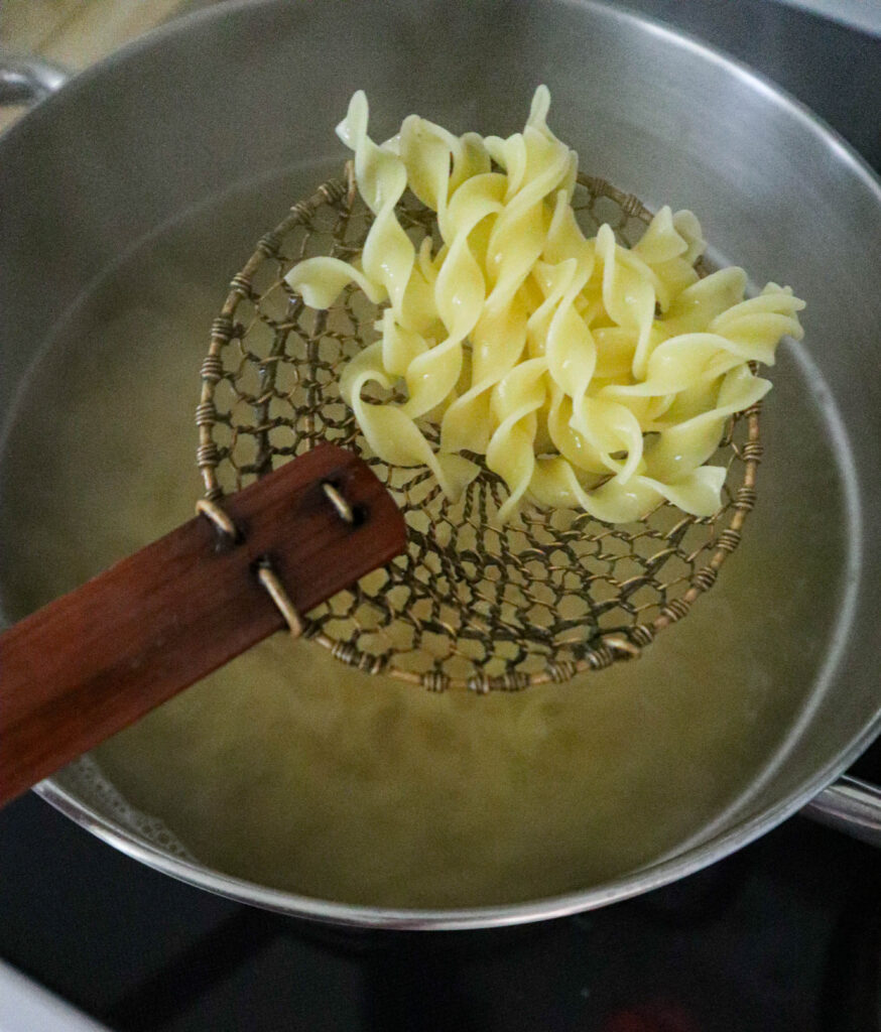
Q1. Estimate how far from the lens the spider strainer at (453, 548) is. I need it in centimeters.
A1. Close to 30.8 centimeters.

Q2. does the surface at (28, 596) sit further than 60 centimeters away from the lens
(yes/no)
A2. No.

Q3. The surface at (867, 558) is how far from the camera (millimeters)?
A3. Its depth is about 329 millimeters.

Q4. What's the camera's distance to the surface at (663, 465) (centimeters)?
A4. Approximately 29.7 centimeters.

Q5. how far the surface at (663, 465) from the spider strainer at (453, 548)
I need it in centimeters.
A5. The distance is about 5.3 centimeters.

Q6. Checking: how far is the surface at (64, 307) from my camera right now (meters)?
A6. Somewhere near 0.355 meters.

